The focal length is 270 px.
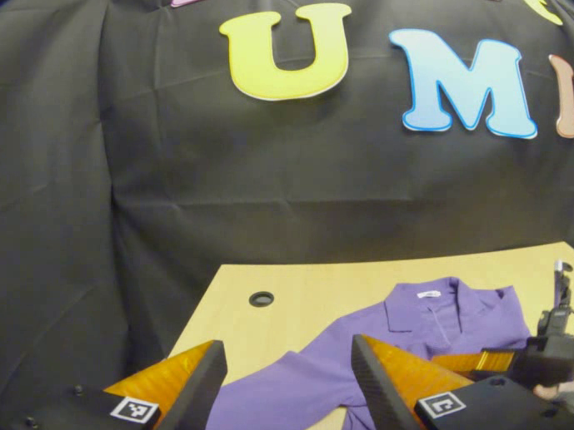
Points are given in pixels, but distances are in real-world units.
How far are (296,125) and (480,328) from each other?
66.0 cm

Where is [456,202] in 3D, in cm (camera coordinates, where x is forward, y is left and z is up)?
(61.0, -45.6, 4.2)

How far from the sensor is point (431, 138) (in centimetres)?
56.4

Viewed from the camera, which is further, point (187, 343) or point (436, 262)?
point (436, 262)

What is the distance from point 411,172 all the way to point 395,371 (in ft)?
2.02

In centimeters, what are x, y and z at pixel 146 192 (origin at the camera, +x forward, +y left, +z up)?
(78.3, 46.0, 8.7)

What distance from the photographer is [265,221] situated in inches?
29.31

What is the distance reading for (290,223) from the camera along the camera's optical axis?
28.80 inches

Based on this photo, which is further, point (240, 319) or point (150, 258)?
point (150, 258)

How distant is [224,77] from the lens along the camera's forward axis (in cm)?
60.2

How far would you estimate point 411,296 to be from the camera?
0.53 metres

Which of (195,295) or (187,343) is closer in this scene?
(187,343)

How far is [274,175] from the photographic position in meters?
0.69

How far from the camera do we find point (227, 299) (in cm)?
61.6

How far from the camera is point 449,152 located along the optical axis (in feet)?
1.85

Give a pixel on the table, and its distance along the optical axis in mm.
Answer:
(320, 297), 592 mm

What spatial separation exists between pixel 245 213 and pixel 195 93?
414 millimetres

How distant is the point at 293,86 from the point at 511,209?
0.73 meters
